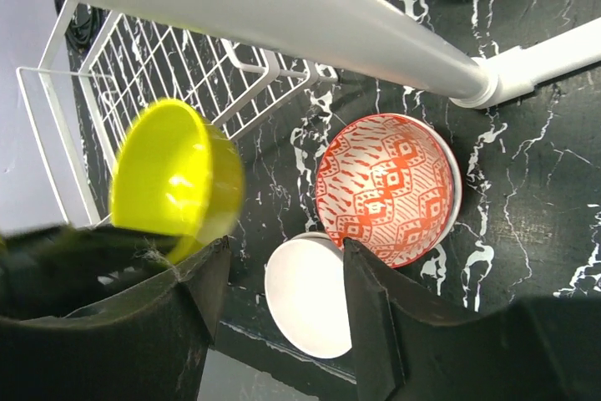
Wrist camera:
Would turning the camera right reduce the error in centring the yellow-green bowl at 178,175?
no

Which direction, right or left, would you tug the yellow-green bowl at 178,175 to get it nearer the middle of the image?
right

